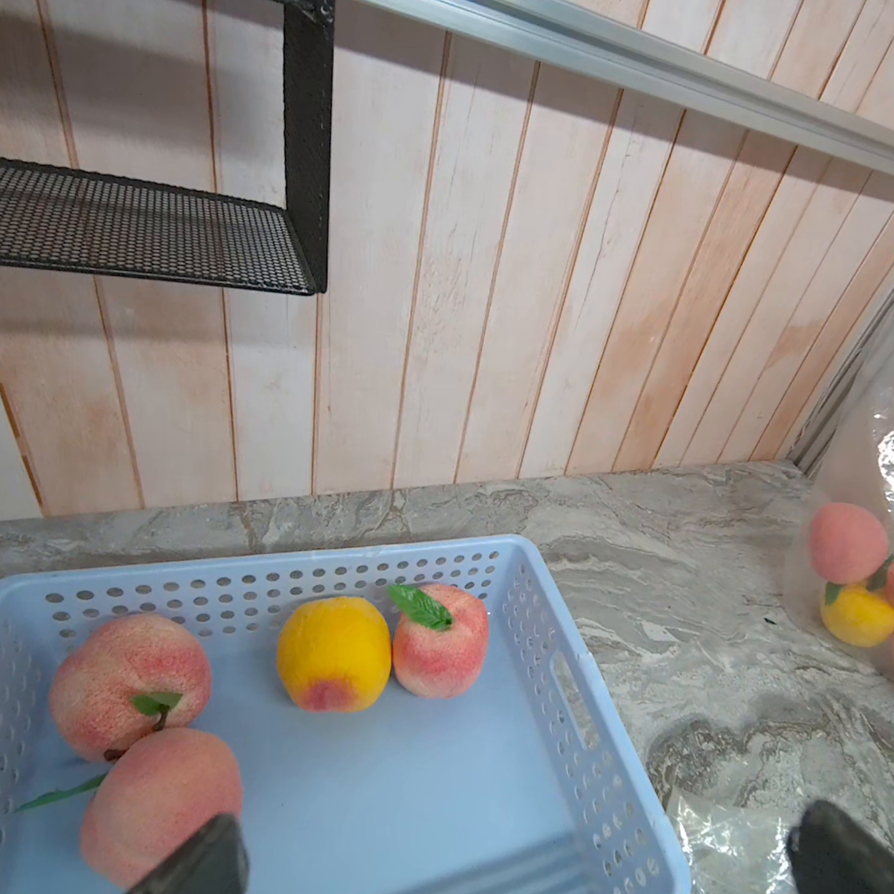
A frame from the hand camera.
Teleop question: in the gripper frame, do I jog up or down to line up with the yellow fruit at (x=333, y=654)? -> Down.
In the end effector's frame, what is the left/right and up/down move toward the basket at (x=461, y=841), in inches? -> 1.5 inches to the left / 9.7 inches down.
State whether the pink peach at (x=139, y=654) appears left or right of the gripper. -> Left.
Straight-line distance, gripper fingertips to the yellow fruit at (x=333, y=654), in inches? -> About 11.3 inches.
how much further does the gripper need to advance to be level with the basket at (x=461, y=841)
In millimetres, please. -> About 166 millimetres.
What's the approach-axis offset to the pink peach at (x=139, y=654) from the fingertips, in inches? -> About 7.2 inches.
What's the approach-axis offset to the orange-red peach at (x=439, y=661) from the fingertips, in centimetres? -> About 23.1 centimetres.
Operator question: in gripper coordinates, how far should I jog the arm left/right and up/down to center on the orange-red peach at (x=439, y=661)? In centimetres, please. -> 5.6 centimetres to the left / 16.6 centimetres down.
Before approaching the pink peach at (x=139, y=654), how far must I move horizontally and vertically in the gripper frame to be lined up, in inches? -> 8.4 inches to the left / 4.7 inches down.
